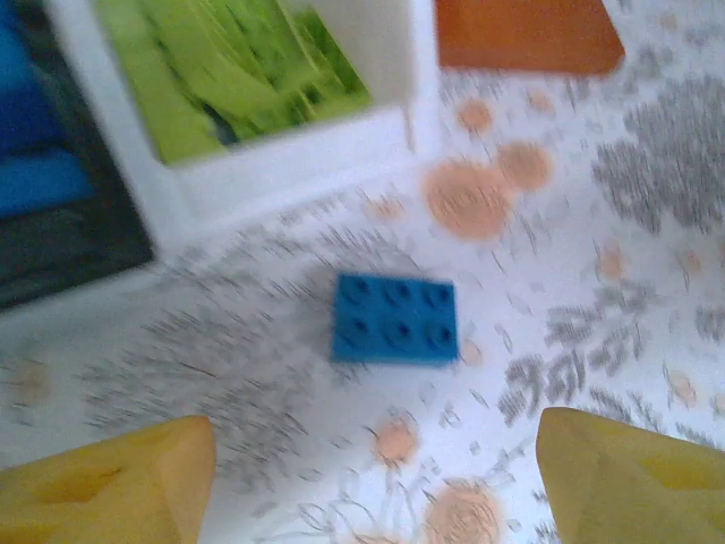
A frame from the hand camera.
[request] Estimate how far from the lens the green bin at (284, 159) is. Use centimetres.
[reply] 16
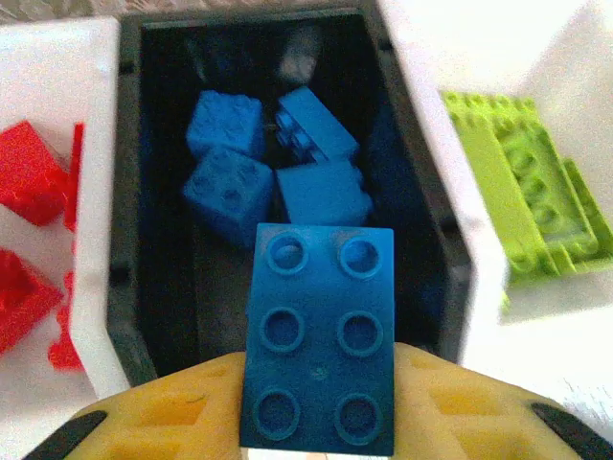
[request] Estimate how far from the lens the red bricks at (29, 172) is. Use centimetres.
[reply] 18
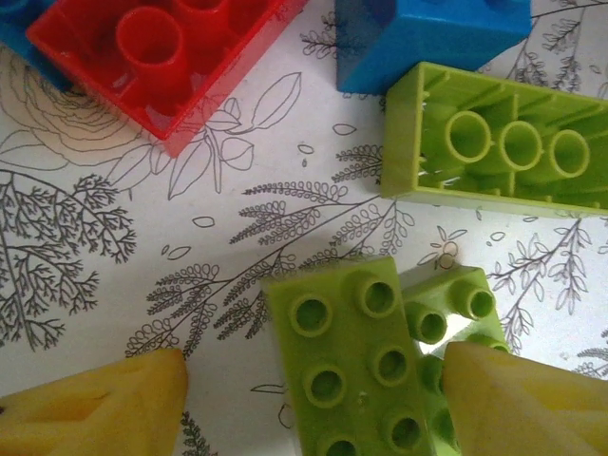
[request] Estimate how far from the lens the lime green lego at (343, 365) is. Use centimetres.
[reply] 8
